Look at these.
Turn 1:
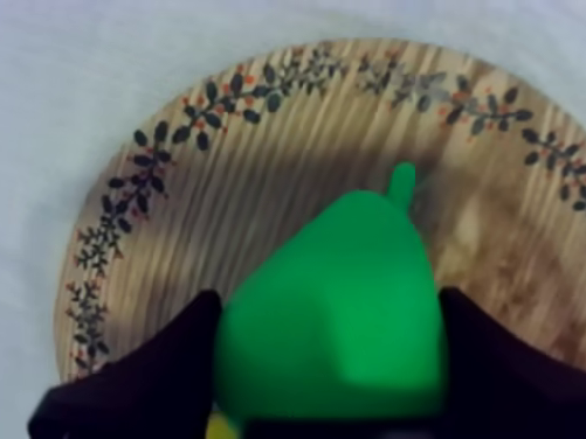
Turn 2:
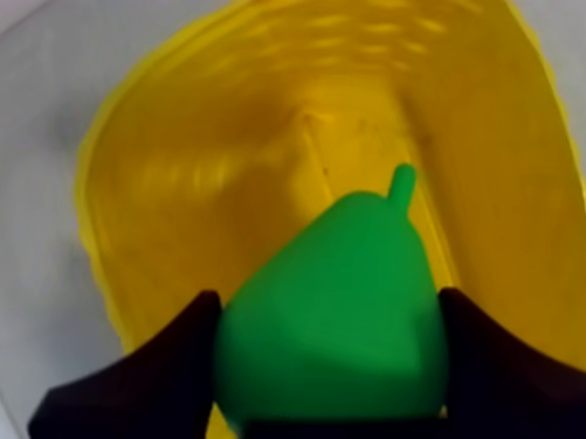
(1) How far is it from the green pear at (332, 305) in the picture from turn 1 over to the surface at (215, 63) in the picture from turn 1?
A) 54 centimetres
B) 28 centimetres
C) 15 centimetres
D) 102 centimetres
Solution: C) 15 centimetres
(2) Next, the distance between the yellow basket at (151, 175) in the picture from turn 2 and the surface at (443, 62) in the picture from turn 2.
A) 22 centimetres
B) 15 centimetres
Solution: B) 15 centimetres
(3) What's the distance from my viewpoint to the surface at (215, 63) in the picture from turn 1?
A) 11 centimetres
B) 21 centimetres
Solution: B) 21 centimetres
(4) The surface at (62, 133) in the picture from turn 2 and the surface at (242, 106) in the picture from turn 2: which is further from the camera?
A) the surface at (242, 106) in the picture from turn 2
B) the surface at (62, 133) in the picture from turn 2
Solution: B) the surface at (62, 133) in the picture from turn 2
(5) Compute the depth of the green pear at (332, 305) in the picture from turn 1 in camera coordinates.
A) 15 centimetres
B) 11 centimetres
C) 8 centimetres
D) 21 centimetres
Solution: B) 11 centimetres
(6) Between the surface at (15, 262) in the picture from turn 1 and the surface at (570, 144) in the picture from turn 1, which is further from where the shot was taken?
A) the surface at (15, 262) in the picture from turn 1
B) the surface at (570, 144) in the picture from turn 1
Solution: A) the surface at (15, 262) in the picture from turn 1
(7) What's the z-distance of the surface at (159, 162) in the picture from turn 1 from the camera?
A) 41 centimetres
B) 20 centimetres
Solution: B) 20 centimetres
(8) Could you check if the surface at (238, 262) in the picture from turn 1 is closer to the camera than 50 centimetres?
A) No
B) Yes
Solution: B) Yes
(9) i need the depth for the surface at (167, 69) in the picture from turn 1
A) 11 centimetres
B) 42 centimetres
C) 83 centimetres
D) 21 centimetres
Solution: D) 21 centimetres
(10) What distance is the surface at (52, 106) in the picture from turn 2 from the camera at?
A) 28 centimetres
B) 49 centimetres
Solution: A) 28 centimetres
